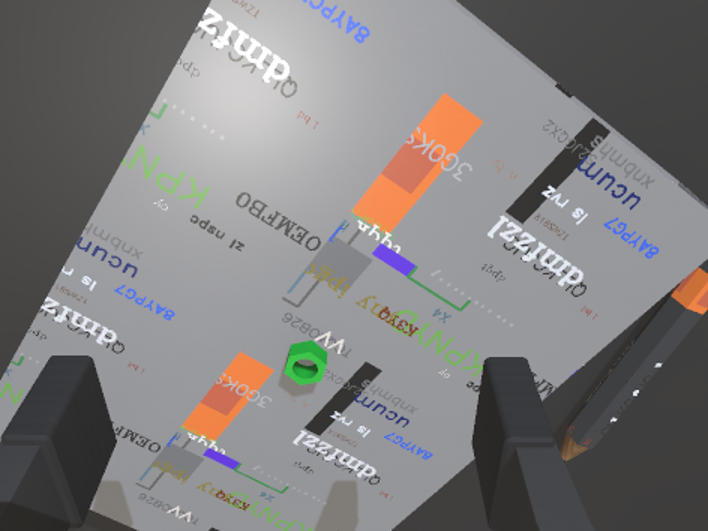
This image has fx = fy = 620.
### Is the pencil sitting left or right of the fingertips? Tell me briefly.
Should be right.

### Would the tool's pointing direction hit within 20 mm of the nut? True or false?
False.

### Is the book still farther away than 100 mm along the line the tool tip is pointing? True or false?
False.

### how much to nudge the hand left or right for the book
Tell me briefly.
9 mm to the right.

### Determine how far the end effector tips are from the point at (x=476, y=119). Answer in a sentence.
I estimate 69 mm.

